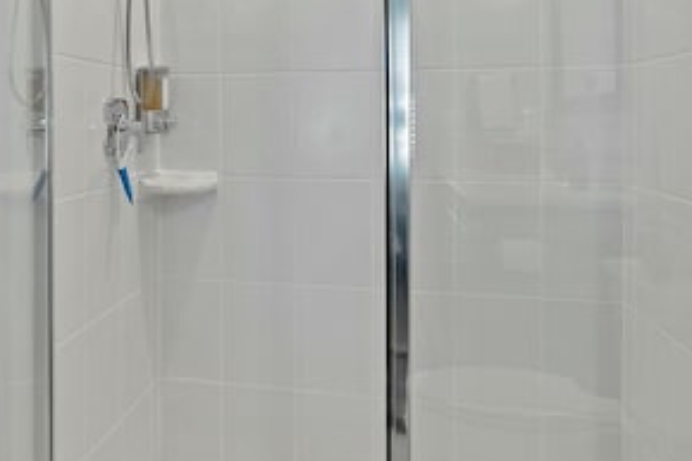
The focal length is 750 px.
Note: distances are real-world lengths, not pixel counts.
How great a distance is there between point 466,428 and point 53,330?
941 millimetres

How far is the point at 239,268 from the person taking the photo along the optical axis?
2082 mm

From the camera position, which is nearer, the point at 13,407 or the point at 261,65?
the point at 13,407

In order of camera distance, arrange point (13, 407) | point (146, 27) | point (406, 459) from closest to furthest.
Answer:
1. point (13, 407)
2. point (406, 459)
3. point (146, 27)

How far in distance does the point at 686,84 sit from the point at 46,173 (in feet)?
4.16

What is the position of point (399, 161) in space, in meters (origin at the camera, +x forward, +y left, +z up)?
(1.44, -0.10, 0.14)

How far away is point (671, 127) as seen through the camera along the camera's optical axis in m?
1.63

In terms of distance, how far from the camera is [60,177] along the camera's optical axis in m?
1.44

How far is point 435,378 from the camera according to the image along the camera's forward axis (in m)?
1.76

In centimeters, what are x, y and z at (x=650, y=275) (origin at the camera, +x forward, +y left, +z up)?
(174, -64, -9)

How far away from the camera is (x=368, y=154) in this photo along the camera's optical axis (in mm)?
2000

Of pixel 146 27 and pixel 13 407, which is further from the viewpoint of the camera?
pixel 146 27

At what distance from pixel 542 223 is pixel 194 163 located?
0.91 metres

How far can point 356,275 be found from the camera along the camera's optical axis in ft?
6.77

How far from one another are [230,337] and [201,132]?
0.58 meters

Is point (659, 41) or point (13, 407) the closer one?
point (13, 407)

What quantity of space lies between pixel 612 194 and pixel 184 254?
1091mm

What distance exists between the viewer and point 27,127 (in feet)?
3.94

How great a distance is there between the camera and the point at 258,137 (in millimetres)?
2017

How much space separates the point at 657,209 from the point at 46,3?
1.32m

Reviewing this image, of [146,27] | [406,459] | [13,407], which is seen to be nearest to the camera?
[13,407]

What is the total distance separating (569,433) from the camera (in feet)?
6.08

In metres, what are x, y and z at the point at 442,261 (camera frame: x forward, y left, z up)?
(1.74, -0.21, -0.06)
